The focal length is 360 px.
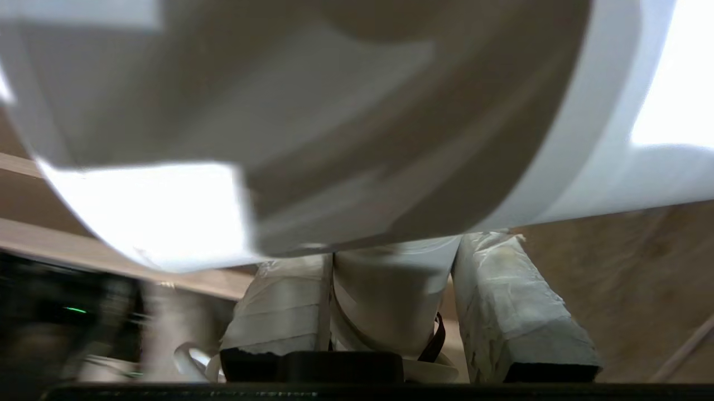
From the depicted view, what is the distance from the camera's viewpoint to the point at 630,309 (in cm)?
27.2

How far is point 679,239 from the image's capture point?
24.8 centimetres

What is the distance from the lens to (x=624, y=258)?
11.30 inches

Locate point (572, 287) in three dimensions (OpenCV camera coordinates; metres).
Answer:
(0.196, 0.082, 0.337)

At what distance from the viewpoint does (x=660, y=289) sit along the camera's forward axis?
25.3 cm

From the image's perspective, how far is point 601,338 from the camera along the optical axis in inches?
11.48

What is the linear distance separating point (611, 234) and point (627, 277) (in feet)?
0.130

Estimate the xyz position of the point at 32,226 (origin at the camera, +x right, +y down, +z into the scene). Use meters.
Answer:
(-0.325, 0.027, 0.351)

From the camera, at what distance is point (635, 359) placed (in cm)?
26.0

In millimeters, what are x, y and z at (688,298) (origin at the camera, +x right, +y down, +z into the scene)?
(211, 64, 234)

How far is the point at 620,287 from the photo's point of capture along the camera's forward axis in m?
0.286

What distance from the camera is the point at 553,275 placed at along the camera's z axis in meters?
0.367

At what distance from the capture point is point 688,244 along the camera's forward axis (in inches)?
9.52
